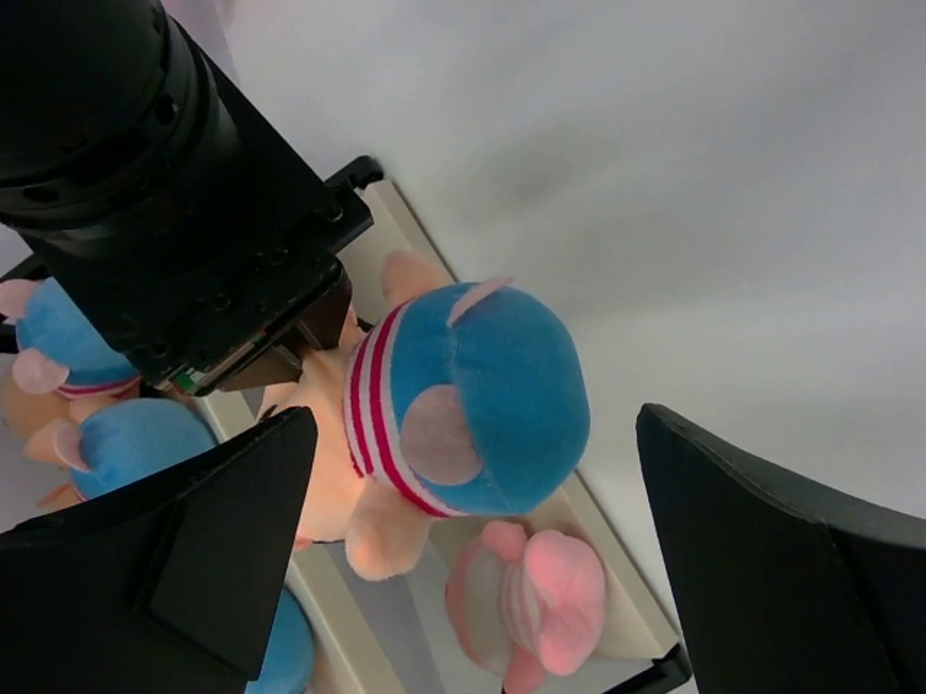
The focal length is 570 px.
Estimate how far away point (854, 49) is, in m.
0.250
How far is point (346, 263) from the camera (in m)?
0.565
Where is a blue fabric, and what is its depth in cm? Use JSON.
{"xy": [55, 328], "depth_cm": 33.8}
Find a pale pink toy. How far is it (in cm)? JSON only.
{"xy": [525, 599], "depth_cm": 42.8}
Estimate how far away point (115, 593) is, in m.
0.069
